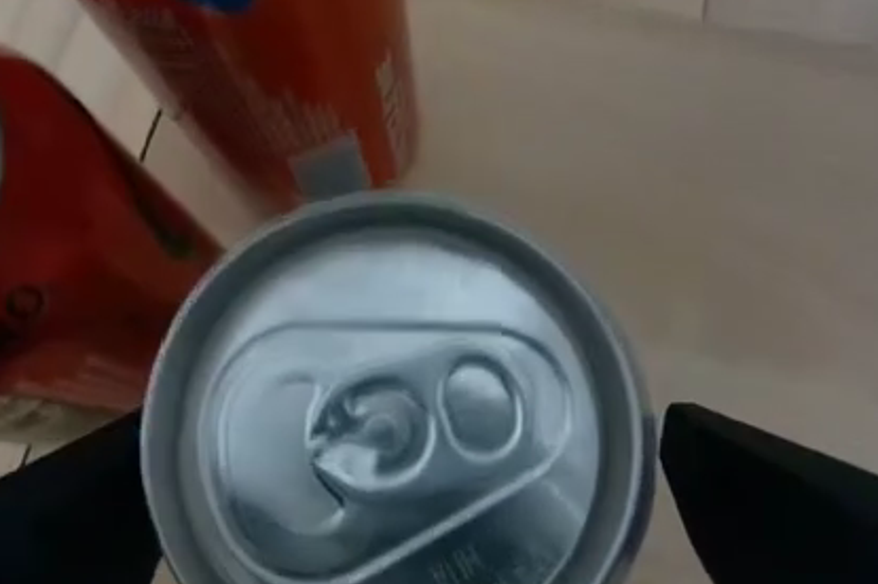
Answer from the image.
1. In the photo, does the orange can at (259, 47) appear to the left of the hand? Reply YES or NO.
YES
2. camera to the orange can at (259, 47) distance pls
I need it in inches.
roughly 4.6 inches
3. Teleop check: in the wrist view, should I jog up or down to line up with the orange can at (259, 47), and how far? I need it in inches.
up by 2.3 inches
